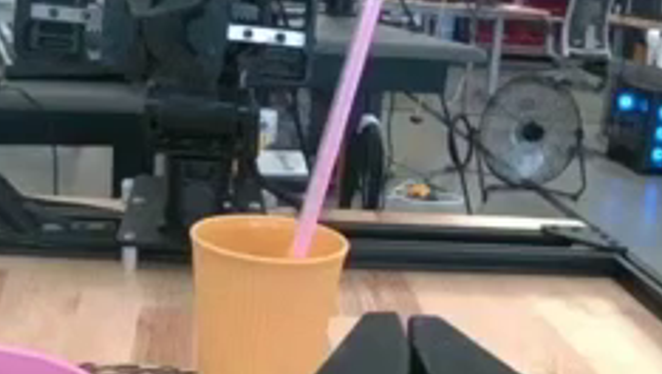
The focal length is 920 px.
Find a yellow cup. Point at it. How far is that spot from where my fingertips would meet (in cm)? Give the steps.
Where the fingertips would meet: at (410, 352), depth ≈ 10.9 cm
Yellow cup: at (264, 293), depth ≈ 44.0 cm
Forward = object depth - fingertip depth = 44.0 - 10.9 = 33.1 cm
Right of the fingertips ≈ -3.8 cm
Down from the fingertips ≈ 2.8 cm
Straight-line distance = sqrt(forward^2 + right^2 + down^2) = sqrt(33.1^2 + (-3.8)^2 + 2.8^2) = 33.4 cm
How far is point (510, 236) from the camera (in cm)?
86.1
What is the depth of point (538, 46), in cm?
555.3
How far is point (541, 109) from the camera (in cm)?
504.6
